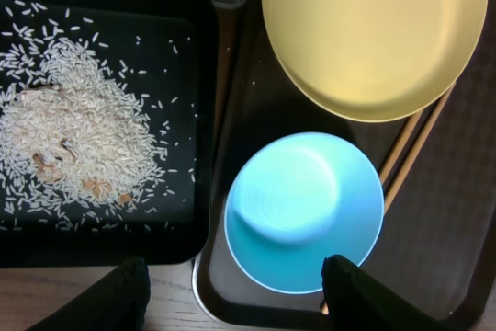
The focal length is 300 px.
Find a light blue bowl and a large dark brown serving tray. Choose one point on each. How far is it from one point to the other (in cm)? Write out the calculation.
Light blue bowl: at (306, 201), depth ~ 26.0 cm
Large dark brown serving tray: at (436, 258), depth ~ 29.4 cm
Difference in the image plane ~ 15.2 cm
Depth difference = 29.4 - 26.0 = 3.4 cm
Straight-line distance = sqrt(difference in the image plane**2 + depth difference**2) = sqrt(15.2**2 + 3.4**2) = 15.6 cm
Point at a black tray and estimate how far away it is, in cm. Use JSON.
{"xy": [163, 19], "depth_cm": 21.9}
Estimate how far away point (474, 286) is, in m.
0.304
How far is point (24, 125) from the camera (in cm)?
21.1
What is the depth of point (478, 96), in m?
0.271
